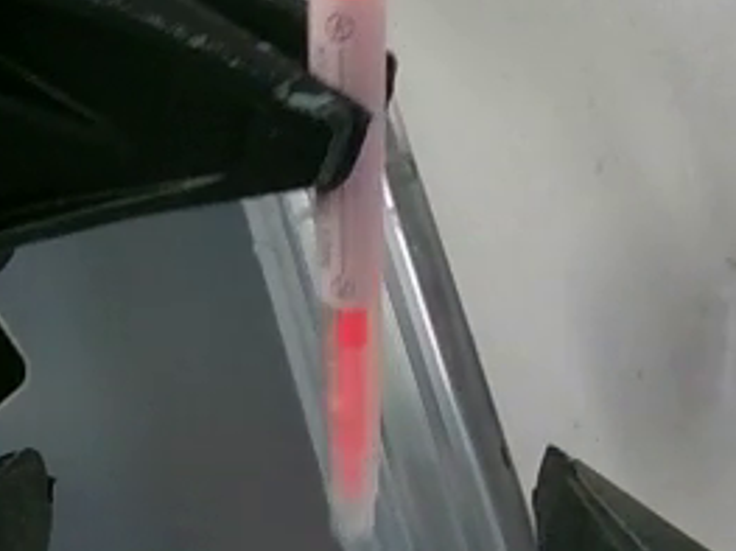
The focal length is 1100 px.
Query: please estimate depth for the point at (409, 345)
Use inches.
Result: around 17.1 in
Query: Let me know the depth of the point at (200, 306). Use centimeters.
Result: around 54.4 cm
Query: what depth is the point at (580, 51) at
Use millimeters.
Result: around 370 mm
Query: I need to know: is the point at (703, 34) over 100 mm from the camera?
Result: yep
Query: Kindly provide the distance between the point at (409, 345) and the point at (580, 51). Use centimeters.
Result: around 13.1 cm
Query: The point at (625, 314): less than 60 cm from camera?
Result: yep
